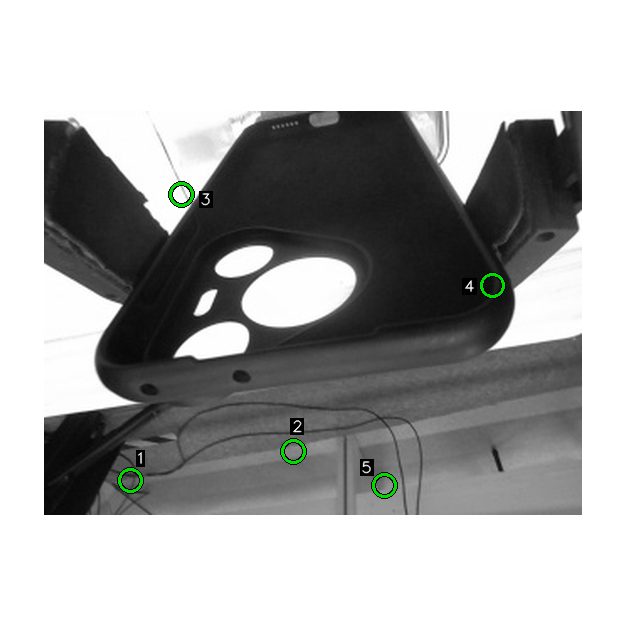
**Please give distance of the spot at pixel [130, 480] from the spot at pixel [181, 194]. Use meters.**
1.94

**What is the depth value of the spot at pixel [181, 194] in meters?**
0.22

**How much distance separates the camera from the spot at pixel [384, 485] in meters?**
1.69

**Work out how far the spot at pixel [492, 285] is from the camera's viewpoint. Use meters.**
0.06

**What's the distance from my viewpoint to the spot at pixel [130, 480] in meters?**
1.78

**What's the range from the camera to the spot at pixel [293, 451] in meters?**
1.58

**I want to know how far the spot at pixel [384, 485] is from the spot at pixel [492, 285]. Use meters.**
1.84

